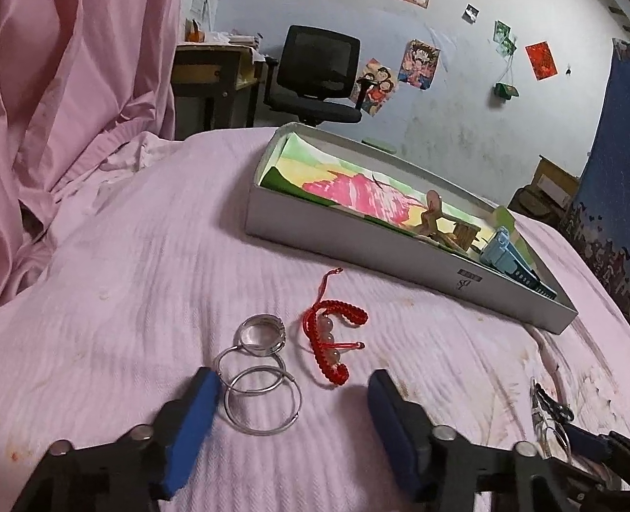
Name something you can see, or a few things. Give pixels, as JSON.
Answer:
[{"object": "red braided bracelet", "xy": [332, 344]}, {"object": "thicker silver ring", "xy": [259, 334]}]

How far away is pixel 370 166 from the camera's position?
404 mm

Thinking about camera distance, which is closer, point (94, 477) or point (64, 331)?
point (94, 477)

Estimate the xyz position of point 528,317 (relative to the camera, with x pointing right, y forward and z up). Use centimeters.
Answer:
(20.3, 22.6, -4.9)

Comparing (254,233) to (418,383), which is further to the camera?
(254,233)

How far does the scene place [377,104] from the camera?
191.3 cm

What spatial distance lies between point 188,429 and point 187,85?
0.998m

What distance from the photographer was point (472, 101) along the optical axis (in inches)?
73.56

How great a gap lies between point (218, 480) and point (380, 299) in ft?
0.434

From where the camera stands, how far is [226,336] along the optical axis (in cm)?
11.9

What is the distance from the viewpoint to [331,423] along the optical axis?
0.311ft

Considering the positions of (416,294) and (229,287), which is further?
(416,294)

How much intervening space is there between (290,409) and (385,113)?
221.6 centimetres

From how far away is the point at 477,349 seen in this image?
161 millimetres

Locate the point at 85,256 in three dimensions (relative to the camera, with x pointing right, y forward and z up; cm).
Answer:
(-13.5, 14.0, 0.5)

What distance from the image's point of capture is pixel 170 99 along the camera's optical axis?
76.7 cm

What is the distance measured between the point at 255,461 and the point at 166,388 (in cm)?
4.2

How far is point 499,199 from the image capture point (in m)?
2.358
